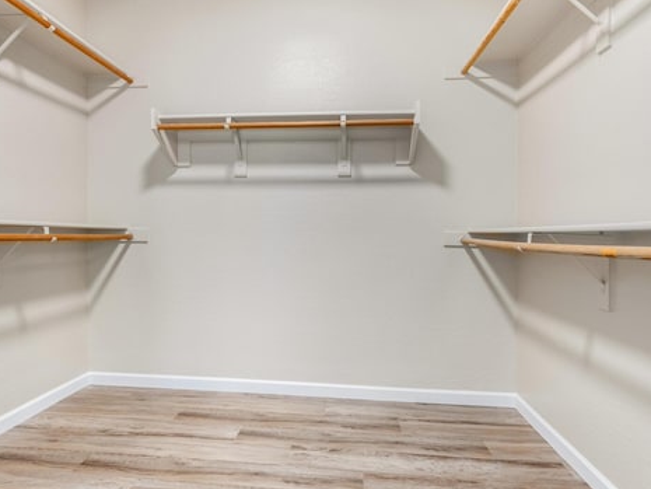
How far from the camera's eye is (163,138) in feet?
6.93

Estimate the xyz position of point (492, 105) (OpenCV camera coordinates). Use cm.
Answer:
(87, -73, 218)

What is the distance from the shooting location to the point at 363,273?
2253 millimetres

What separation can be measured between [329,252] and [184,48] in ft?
4.67

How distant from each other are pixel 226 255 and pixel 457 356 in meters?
1.37

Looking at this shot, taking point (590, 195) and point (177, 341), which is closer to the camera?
point (590, 195)

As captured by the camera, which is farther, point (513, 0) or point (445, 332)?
point (445, 332)

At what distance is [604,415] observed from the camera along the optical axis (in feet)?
4.90

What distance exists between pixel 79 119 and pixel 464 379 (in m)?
2.57

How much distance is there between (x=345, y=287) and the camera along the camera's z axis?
2.27 m

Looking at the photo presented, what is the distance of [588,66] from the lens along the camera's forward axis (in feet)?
5.11

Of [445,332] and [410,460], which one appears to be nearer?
[410,460]

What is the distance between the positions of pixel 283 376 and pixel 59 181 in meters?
1.59

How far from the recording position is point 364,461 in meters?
1.67

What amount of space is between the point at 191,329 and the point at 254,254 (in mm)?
568

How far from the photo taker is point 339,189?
7.35ft

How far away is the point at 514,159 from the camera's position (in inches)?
86.2

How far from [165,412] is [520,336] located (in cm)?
184

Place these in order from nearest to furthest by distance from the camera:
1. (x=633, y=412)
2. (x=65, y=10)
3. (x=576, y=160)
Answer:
(x=633, y=412), (x=576, y=160), (x=65, y=10)

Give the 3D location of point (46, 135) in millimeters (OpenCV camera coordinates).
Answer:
(-1415, -554, 1998)

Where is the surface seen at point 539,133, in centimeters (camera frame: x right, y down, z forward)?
(100, -52, 195)

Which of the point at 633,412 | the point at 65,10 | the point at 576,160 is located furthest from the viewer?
the point at 65,10

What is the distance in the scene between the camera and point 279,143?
2.25 meters
